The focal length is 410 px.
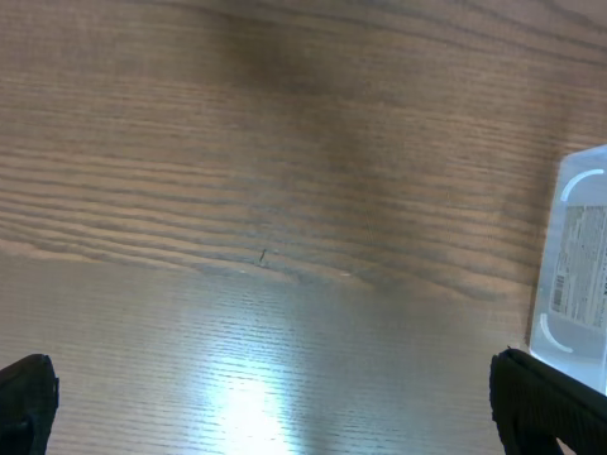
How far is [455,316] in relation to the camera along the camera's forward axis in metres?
0.330

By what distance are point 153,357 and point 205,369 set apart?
41mm

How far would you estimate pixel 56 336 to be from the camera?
30.6 cm

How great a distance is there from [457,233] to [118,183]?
0.265 metres

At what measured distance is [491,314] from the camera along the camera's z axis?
33.2cm

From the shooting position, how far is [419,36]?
12.51 inches

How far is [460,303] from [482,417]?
0.096 meters

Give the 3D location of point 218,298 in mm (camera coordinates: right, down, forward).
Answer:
(-66, 55, 315)

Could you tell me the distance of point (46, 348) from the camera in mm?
306

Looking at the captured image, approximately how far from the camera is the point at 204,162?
310 millimetres

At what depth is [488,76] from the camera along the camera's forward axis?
1.061 feet

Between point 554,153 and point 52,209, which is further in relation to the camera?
point 554,153

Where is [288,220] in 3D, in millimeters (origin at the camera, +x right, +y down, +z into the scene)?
(-12, -5, 316)

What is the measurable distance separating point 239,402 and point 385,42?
11.86 inches

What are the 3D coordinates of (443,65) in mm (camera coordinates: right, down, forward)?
(107, -125, 320)

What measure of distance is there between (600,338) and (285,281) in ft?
0.677

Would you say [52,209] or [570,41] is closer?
[52,209]

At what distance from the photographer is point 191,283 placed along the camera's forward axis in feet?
1.026

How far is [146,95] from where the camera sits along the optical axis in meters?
0.304

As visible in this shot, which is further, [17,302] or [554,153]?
[554,153]

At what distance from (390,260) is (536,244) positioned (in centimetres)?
11.9
